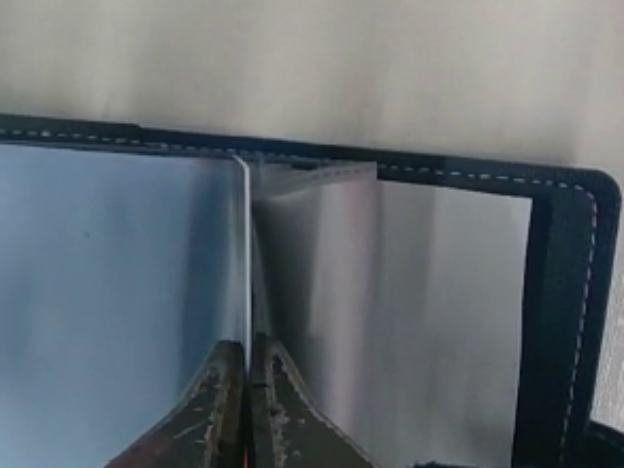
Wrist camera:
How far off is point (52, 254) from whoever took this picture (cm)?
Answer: I'd say 16.7 cm.
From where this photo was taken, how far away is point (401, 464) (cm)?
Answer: I'd say 16.1 cm.
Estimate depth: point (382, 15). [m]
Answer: About 0.174 m from the camera.
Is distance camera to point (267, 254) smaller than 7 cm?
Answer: No
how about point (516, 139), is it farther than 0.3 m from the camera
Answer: No
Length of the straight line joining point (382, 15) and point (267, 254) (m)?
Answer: I get 0.058 m.
